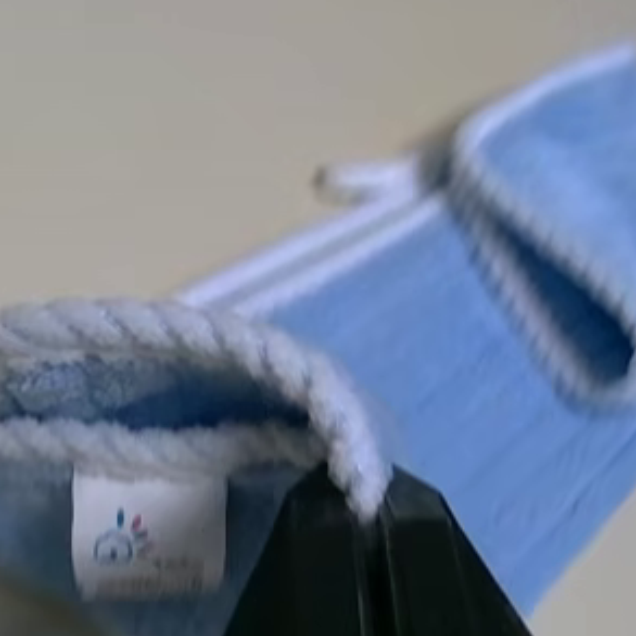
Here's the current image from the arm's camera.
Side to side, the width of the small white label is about 22 mm.
